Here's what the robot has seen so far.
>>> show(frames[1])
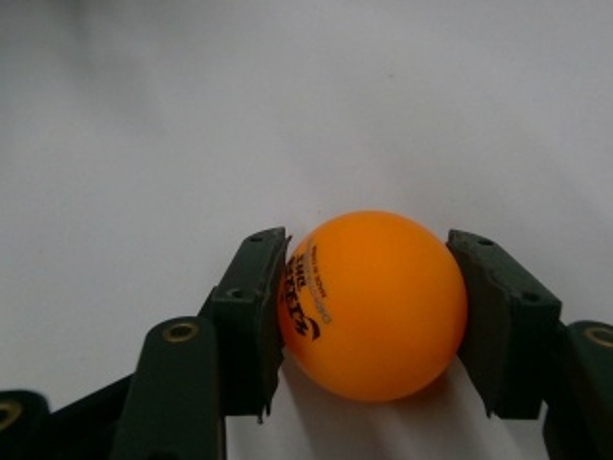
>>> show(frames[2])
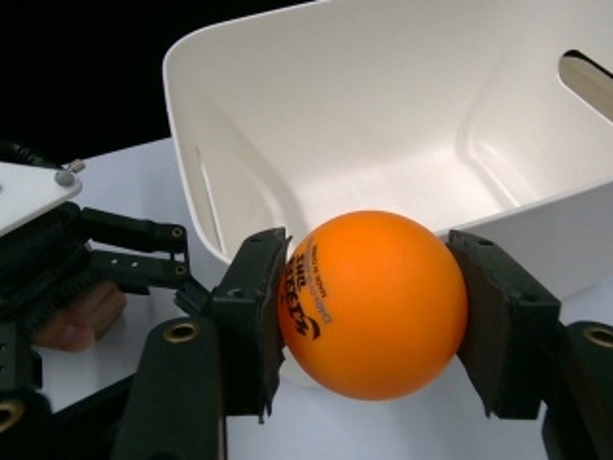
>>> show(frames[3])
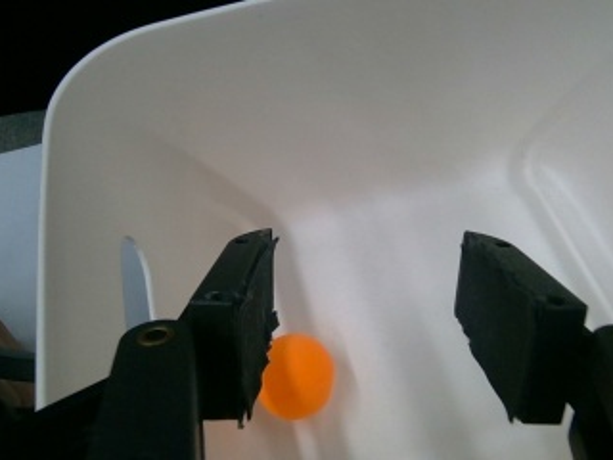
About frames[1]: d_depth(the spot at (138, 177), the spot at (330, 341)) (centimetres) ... 7.6
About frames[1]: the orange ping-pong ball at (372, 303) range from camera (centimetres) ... 6.3
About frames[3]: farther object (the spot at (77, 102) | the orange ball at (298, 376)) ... orange ball at (298, 376)
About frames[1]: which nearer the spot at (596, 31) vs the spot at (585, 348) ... spot at (585, 348)
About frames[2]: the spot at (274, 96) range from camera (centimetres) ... 28.6
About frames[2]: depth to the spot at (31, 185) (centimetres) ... 16.5
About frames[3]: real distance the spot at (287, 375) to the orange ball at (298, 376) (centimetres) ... 0.5
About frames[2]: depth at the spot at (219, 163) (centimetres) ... 27.4
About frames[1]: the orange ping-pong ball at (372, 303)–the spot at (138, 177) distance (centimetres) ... 10.4
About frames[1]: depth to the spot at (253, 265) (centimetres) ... 8.0
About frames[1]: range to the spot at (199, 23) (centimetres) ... 17.4
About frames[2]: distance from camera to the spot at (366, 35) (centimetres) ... 27.4
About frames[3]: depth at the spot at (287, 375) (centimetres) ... 20.9
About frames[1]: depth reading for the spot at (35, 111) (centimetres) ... 15.8
